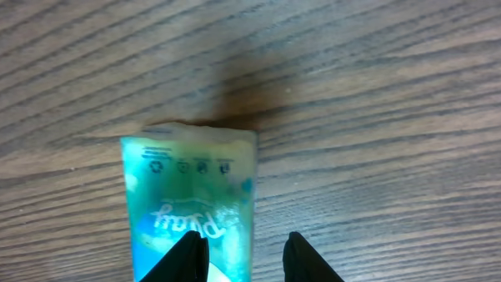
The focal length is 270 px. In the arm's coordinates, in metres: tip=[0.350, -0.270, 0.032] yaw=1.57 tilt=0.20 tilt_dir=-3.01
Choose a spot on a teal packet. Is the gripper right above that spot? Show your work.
Teal packet: at (190, 163)
Where the gripper would land: (238, 236)
Gap right in the image ≈ -0.017 m
Gap up in the image ≈ 0.028 m
Image right, in the arm's axes = (cos(yaw), sin(yaw)) = (cos(1.57), sin(1.57)) = (0.001, 1.000)
Image up, in the arm's axes = (-sin(yaw), cos(yaw)) = (-1.000, 0.001)
Move = gap right × image right + gap up × image up = -0.017 × (0.001, 1.000) + 0.028 × (-1.000, 0.001) = (-0.028, -0.017) m
Goal = tip + move = (0.350, -0.270) + (-0.028, -0.017) = (0.322, -0.287) m
Length of the move = √((-0.028)² + (-0.017)²) = 0.033 m
Lined up (within 0.02 m)? 0.033 ≥ 0.02, so no
